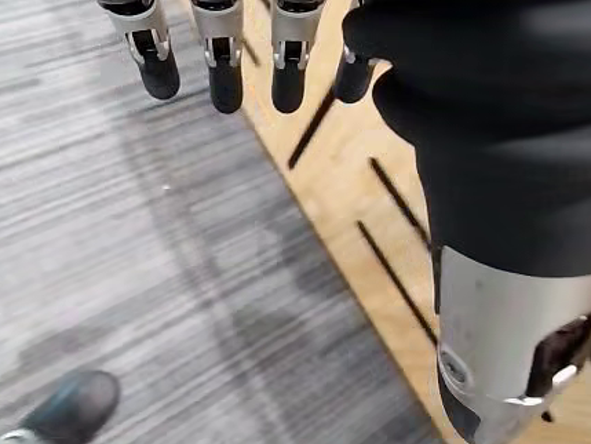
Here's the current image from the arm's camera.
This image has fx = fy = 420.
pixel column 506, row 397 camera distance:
0.080 m
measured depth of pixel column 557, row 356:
0.071 m
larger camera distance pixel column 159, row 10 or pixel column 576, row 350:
pixel column 159, row 10
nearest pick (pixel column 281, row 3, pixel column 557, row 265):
pixel column 557, row 265
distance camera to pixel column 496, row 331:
0.069 m
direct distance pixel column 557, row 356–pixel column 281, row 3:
0.113 m
